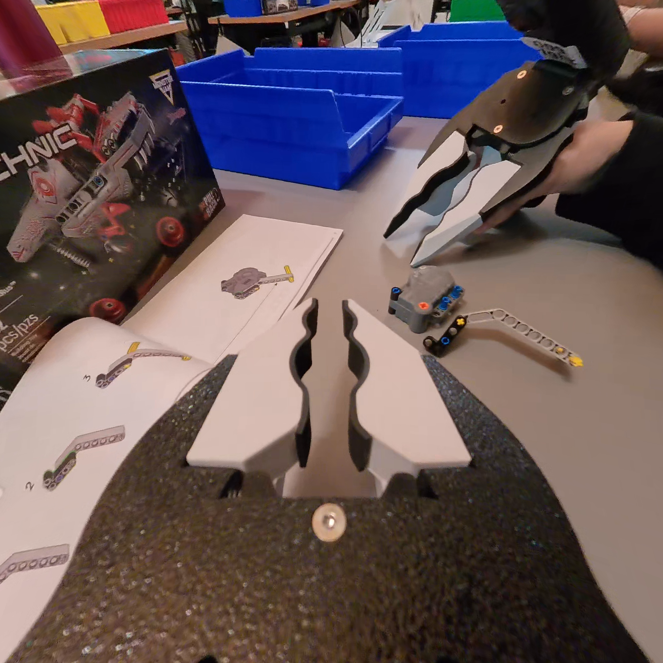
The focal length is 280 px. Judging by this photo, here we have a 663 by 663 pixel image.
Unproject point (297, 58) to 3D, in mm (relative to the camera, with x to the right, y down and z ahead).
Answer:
(-54, -428, 437)

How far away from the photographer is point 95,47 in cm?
122.6

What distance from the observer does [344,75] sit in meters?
0.420

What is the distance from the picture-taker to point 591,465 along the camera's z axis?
15.1 cm

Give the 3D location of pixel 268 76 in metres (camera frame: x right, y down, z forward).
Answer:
(-0.105, -0.428, 0.467)

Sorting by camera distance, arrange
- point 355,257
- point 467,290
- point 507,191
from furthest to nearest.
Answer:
point 355,257
point 467,290
point 507,191

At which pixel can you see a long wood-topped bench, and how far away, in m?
(122, 37), 1.287 m

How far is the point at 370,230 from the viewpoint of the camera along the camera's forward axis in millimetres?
299

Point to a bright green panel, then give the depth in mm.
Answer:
(473, 10), 981 mm

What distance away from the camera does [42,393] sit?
6.64 inches

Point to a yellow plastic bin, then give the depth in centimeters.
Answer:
(71,19), 117.4 centimeters

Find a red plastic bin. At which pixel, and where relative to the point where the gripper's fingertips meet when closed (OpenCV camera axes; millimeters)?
(134, 12), offset (-964, -1548, 1210)

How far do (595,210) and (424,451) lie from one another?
12.02 inches

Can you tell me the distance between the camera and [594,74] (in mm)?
188

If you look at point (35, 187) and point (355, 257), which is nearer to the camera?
point (35, 187)

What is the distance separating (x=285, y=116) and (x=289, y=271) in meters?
0.188

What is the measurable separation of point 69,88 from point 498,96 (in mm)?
304

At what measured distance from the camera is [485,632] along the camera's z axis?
0.127 ft

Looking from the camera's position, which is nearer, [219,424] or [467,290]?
[219,424]

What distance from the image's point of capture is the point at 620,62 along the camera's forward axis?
0.189m

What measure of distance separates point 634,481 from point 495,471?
15.5cm
